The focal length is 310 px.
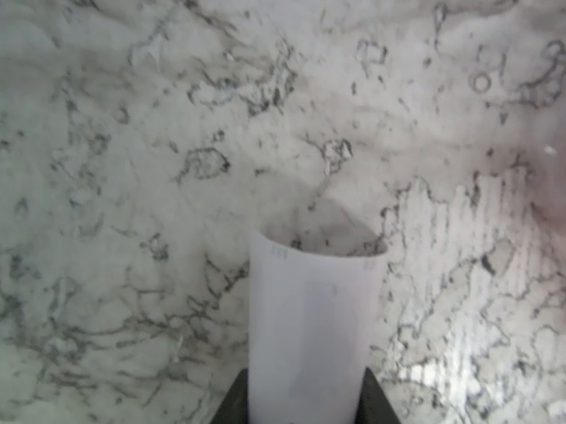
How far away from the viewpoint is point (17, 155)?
96 mm

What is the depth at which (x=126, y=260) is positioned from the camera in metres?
0.096

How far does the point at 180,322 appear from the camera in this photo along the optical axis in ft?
0.317

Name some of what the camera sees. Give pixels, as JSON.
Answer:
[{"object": "white sticker sheet", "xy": [312, 310]}]

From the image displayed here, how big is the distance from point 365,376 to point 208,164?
0.231 feet

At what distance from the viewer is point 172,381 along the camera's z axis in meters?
0.098

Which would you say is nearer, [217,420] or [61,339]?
[217,420]

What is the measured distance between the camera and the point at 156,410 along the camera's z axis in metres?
0.100

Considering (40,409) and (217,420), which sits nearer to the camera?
(217,420)

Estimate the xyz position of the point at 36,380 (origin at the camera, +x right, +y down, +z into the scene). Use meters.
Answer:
(-0.076, 0.049, 0.102)

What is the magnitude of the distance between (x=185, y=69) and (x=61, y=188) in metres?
0.049

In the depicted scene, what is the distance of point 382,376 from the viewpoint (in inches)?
3.69

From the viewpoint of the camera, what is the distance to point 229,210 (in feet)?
0.304

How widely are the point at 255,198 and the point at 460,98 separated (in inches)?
2.52

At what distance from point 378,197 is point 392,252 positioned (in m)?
0.016

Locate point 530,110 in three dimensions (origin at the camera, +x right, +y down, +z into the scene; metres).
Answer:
(0.071, -0.027, 0.084)

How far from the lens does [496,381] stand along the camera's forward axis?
91 mm
